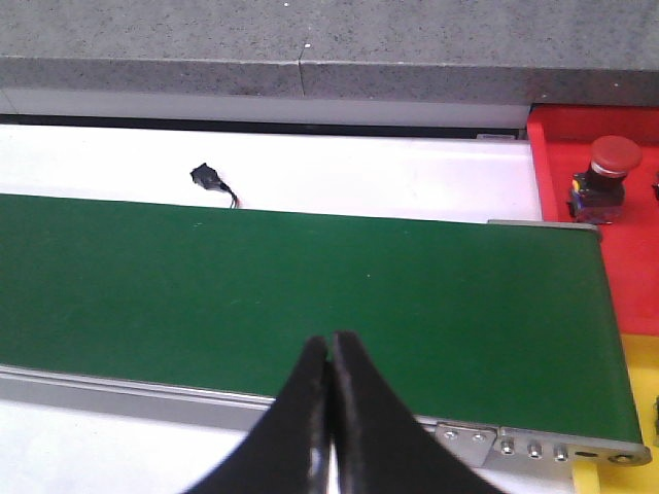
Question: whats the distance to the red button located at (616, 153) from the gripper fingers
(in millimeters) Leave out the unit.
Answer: 359

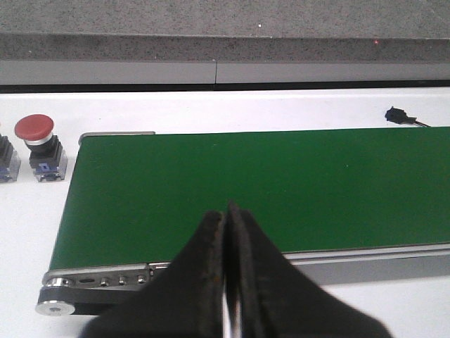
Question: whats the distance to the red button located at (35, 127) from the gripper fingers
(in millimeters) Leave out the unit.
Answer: 326

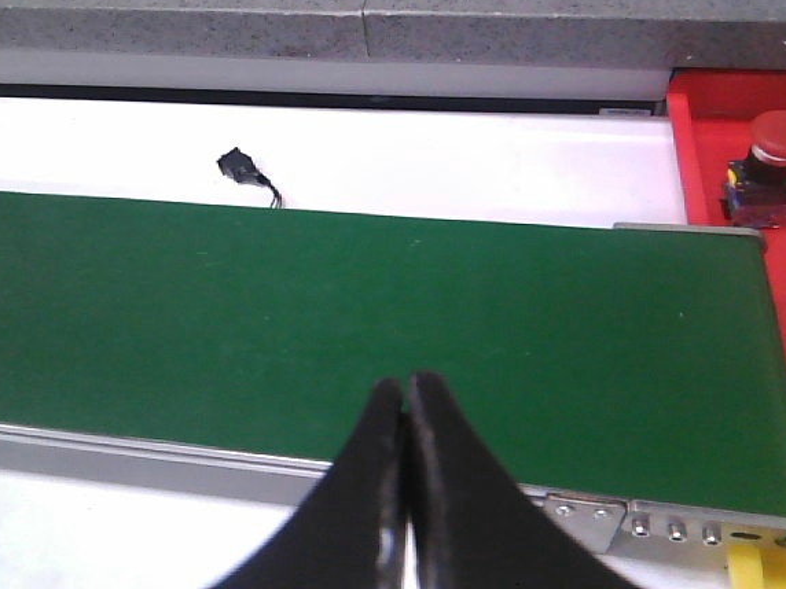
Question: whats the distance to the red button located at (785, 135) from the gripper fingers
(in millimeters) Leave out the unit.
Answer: 359

